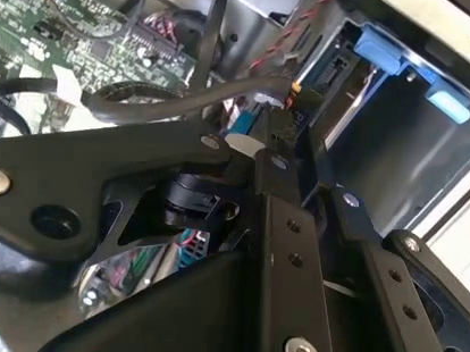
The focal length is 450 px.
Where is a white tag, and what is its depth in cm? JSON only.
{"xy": [67, 84], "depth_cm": 20.2}
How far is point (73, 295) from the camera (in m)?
0.070
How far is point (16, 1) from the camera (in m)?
0.291
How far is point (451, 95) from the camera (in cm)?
15.5
